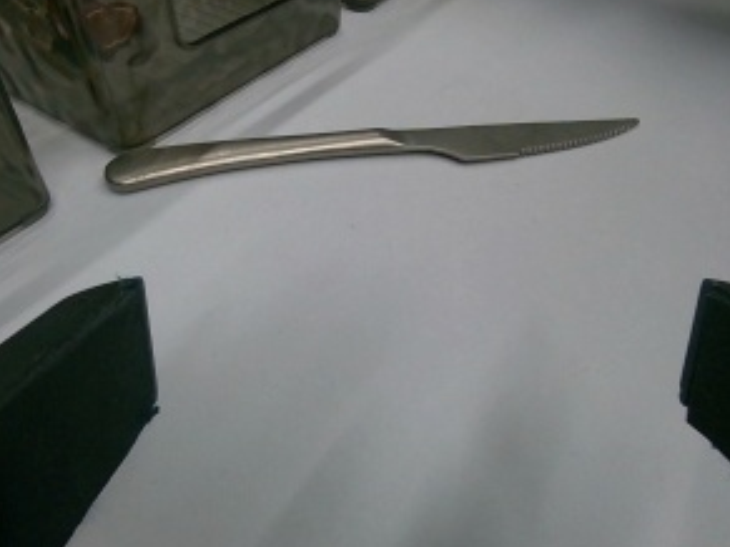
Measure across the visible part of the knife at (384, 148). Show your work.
Actual size ≈ 23.0 cm
Edges: (106, 172), (635, 127)
Apparent size = √((635 - 106)² + (172 - 127)²) = 531 px
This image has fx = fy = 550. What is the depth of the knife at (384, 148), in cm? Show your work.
Distance from the camera = focal length · actual size / apparent size = 550 · 23.0 / 531 = 23.8 cm
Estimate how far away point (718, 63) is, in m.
0.306
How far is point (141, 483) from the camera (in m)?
0.132
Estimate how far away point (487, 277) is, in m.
0.186
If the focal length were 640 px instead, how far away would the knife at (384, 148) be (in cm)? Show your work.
Distance from the camera = focal length · actual size / apparent size = 640 · 23.0 / 531 = 27.7 cm
